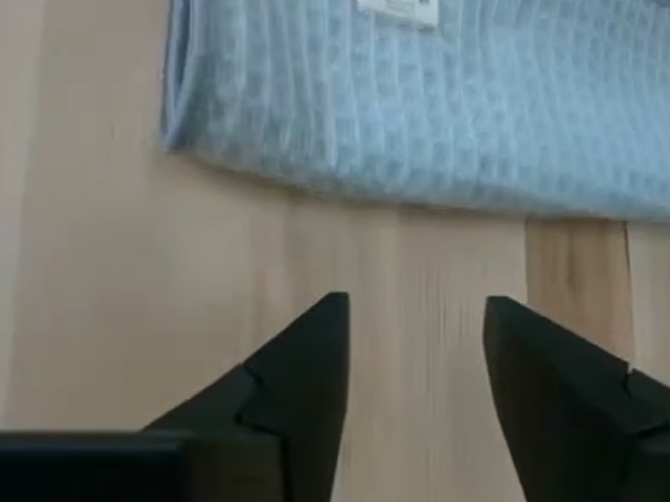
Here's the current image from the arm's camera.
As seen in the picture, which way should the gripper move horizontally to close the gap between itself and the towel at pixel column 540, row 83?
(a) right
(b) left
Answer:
a
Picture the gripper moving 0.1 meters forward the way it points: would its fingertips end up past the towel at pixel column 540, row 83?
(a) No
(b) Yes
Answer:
b
